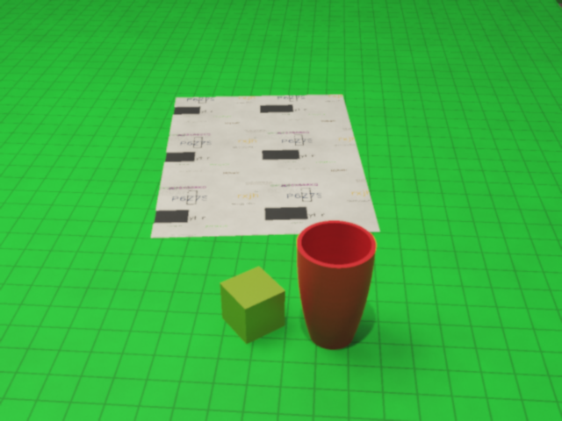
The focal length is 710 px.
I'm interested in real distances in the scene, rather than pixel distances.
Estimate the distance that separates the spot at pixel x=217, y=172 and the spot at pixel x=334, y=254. ~9.8 inches
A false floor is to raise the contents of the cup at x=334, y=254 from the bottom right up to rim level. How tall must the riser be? ~3.3 inches
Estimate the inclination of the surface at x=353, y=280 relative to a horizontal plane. ~88 deg
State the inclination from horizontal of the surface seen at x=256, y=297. ~1 deg
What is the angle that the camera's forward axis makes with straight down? ~56 deg
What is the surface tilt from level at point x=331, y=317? ~82 deg
